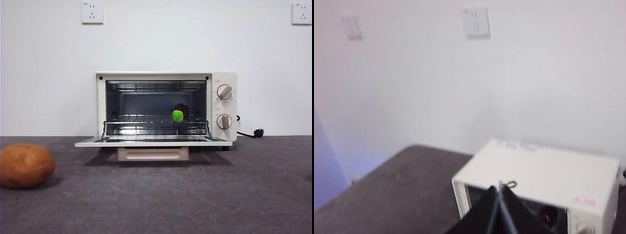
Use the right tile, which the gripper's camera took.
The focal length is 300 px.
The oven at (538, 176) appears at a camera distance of 69.2 cm.
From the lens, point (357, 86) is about 141.1 cm away.
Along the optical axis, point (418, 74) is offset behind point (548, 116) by 22.5 cm.
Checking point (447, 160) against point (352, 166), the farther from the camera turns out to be point (352, 166).
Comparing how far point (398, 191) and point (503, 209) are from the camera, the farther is point (398, 191).
